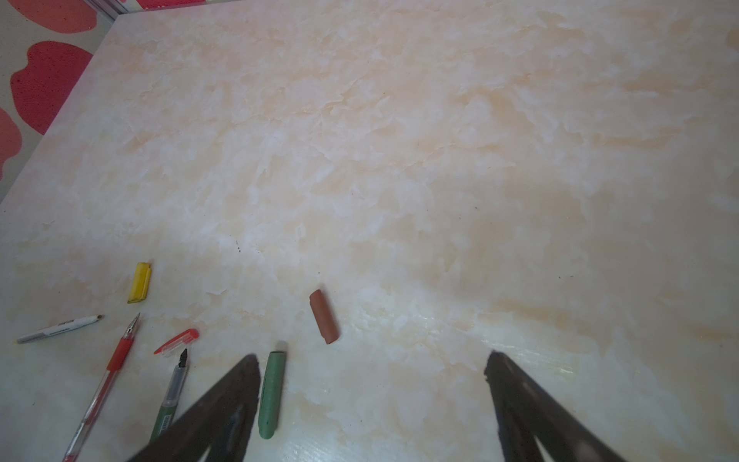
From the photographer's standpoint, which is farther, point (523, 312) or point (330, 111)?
point (330, 111)

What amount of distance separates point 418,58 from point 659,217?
25.4 centimetres

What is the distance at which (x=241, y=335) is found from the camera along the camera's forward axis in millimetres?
248

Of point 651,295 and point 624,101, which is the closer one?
point 651,295

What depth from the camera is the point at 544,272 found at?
198mm

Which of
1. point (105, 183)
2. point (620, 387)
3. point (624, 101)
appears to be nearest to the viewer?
point (620, 387)

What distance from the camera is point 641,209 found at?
0.193 meters

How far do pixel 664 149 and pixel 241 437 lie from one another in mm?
319

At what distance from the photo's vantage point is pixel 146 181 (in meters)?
0.355

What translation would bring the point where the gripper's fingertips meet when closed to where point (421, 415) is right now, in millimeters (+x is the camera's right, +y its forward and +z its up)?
(36, 96, -82)

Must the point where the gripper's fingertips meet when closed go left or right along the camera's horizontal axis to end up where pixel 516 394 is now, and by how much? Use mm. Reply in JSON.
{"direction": "right", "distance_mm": 46}

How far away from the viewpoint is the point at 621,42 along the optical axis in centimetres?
23.6

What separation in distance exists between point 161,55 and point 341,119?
15.45 inches

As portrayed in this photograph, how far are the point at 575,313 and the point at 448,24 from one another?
301 mm

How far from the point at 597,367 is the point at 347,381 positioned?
178 mm

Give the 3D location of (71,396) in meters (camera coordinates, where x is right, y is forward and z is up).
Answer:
(-0.325, 0.280, -0.176)

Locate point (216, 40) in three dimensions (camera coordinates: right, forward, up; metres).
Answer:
(-0.249, 0.413, 0.272)

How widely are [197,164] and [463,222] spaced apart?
33.6 cm

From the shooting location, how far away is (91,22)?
0.547 metres

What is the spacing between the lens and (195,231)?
0.996 feet

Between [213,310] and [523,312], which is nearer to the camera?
[523,312]

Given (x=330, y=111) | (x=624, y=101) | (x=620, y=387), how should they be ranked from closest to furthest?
(x=620, y=387)
(x=624, y=101)
(x=330, y=111)

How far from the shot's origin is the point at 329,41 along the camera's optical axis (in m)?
0.341

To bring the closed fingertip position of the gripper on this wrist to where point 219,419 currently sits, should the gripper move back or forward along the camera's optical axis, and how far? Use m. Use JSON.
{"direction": "back", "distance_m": 0.020}

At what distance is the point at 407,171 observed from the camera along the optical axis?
254 mm

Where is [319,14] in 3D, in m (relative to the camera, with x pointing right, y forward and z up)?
(-0.073, 0.363, 0.273)

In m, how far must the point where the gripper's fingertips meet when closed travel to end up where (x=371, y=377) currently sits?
0.130
